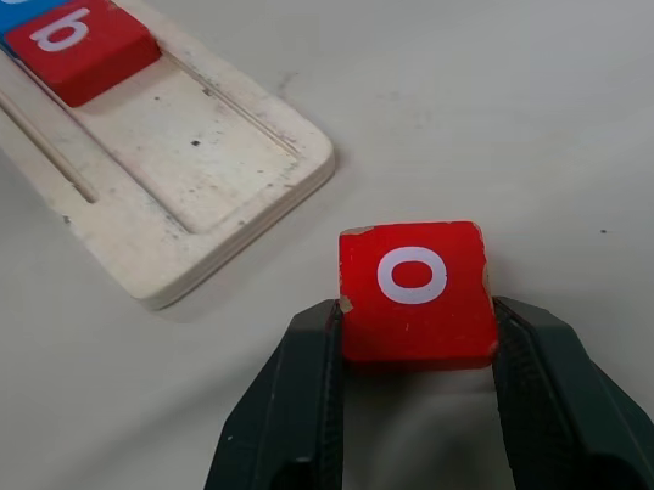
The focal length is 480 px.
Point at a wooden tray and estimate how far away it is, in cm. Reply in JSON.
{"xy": [193, 180], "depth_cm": 12.0}
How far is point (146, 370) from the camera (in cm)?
9.8
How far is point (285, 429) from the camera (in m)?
0.06
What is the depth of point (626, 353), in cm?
9.4
